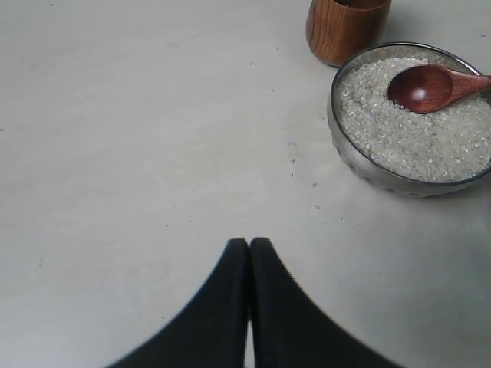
Operator: With 10 centimeters more along my pointing direction, would I still be short of the spoon?
Robot: yes
Operator: To aim at the cup, where should the TCP go, across and up or down in centimetres?
Robot: 9.0 centimeters to the right; 7.0 centimeters up
Operator: Compared with the jaws, is the spoon on the left or the right?
Robot: right
